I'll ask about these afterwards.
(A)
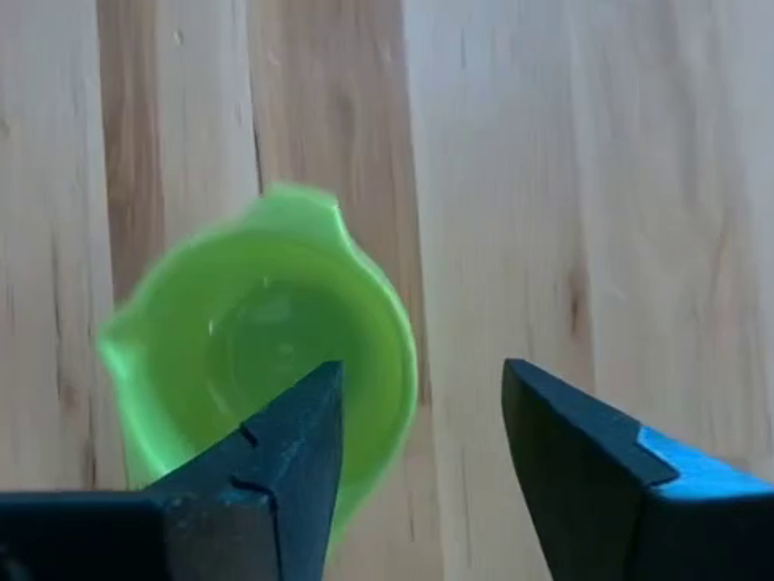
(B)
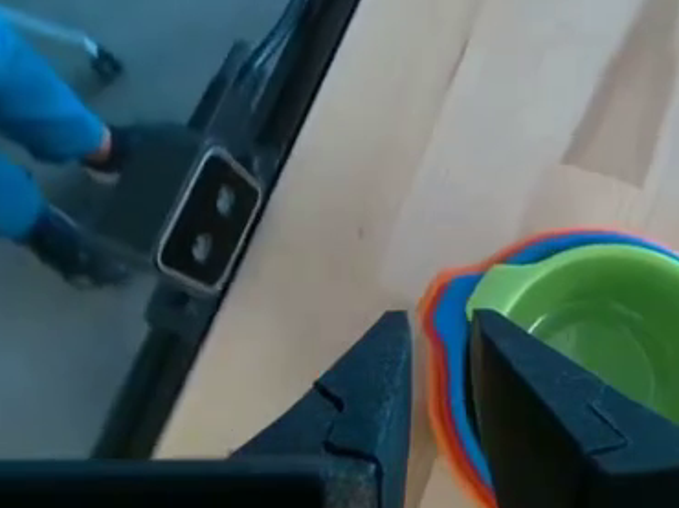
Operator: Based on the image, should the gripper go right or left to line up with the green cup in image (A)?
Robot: left
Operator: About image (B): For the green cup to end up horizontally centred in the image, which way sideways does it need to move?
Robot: left
